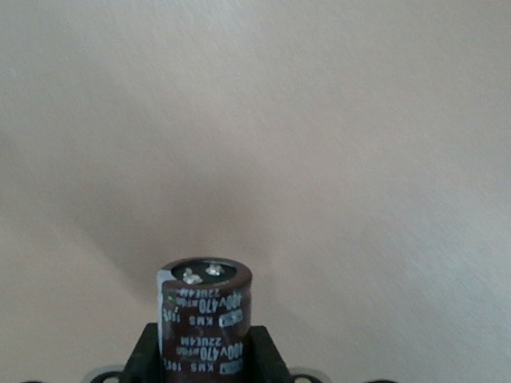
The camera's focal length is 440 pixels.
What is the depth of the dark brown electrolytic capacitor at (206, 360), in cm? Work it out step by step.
Actual size: about 2.5 cm
Opposite edges: (161, 360), (244, 360)
Size in pixels = 244 - 161 = 83 px
Distance from the camera = focal length * actual size / size in pixels = 440 * 2.5 / 83 = 13.3 cm
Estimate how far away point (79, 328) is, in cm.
21.6
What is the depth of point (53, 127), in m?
0.195
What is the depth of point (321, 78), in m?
0.181
